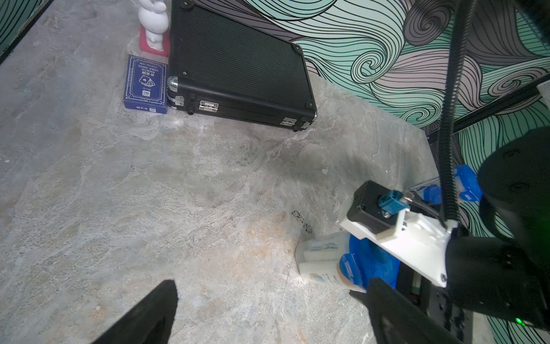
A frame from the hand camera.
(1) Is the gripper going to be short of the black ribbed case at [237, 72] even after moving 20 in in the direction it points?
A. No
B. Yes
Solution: A. No
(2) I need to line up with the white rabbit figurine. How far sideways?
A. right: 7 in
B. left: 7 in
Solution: B. left: 7 in
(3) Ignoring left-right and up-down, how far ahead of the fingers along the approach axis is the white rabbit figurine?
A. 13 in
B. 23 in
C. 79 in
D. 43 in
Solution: A. 13 in
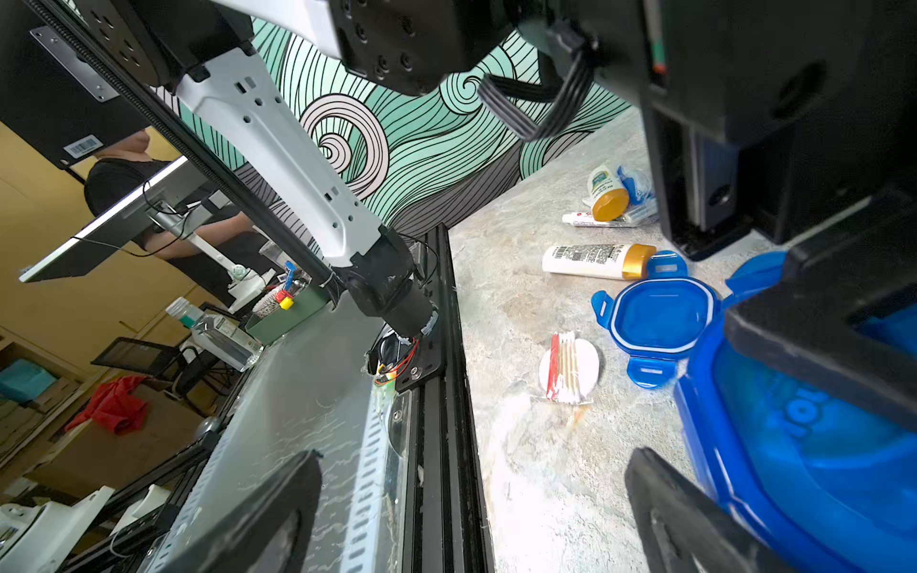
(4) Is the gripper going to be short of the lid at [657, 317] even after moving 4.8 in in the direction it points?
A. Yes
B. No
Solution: A. Yes
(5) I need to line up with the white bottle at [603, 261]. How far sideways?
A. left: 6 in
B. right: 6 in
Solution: B. right: 6 in
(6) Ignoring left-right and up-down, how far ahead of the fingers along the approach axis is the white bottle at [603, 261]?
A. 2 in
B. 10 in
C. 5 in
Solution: B. 10 in
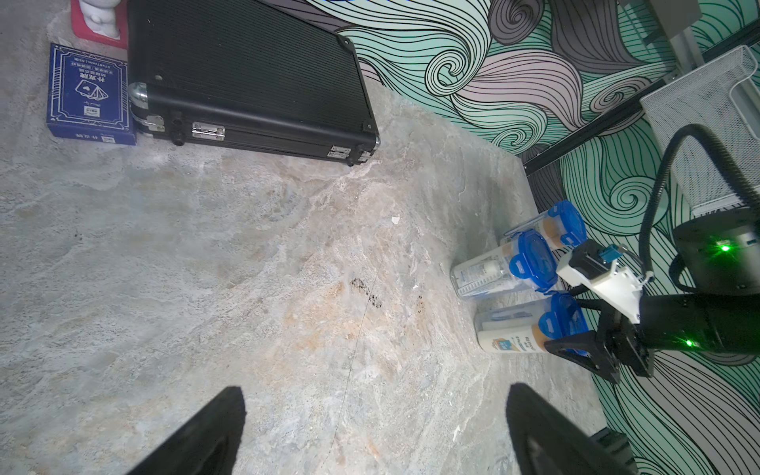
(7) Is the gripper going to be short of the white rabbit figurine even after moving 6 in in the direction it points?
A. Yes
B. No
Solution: A. Yes
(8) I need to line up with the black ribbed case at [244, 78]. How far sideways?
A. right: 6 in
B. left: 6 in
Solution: B. left: 6 in
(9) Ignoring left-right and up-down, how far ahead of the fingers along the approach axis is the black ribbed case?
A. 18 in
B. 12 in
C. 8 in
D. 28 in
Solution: B. 12 in
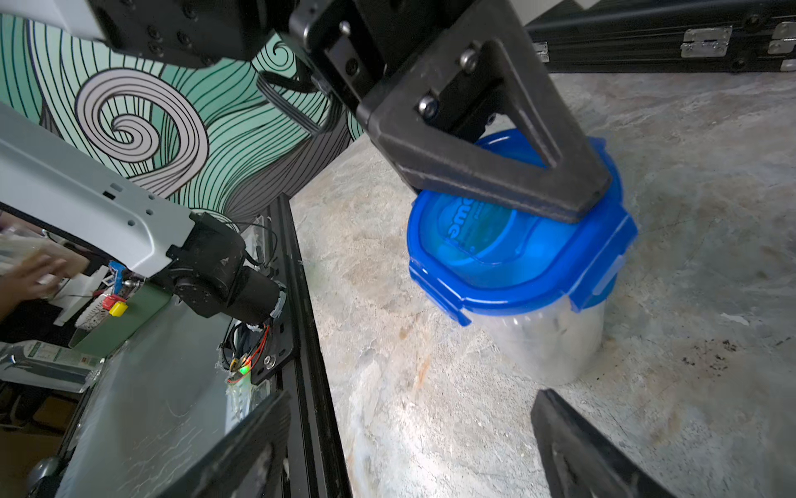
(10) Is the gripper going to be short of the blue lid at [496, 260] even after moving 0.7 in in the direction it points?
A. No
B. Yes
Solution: B. Yes
